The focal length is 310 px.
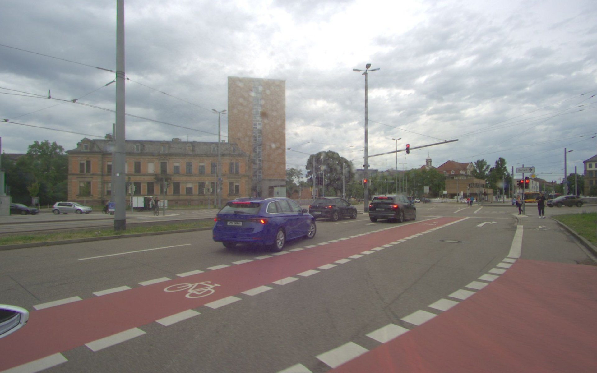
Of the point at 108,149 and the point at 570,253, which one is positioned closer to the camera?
the point at 570,253

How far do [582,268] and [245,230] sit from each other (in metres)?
7.57

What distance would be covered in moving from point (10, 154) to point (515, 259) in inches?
3158

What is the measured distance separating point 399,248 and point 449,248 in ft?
4.83

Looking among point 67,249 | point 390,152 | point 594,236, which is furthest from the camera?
point 390,152

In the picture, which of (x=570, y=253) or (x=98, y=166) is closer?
(x=570, y=253)

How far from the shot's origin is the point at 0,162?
187 ft

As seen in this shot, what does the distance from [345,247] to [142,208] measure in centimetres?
3983

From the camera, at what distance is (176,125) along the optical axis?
17769mm

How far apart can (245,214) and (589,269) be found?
25.2 ft

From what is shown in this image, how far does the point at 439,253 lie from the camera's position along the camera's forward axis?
831 centimetres

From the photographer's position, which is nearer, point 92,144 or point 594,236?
point 594,236

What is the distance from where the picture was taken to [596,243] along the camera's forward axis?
9.30 metres

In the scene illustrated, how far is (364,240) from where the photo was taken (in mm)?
10888

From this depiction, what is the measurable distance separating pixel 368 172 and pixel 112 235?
24011mm

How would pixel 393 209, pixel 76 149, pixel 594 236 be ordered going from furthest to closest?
pixel 76 149
pixel 393 209
pixel 594 236

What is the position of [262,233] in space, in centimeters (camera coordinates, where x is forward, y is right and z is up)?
(758, -90, -100)

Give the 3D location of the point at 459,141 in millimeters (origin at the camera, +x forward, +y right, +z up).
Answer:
(25689, 13483, 4129)

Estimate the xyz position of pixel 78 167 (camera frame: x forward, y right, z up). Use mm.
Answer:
(61865, -44629, 4884)

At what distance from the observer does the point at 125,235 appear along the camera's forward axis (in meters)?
10.9

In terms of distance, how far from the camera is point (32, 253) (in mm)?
7685

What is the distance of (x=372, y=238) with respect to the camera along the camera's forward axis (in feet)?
36.6

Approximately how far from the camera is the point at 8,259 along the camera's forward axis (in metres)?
7.04
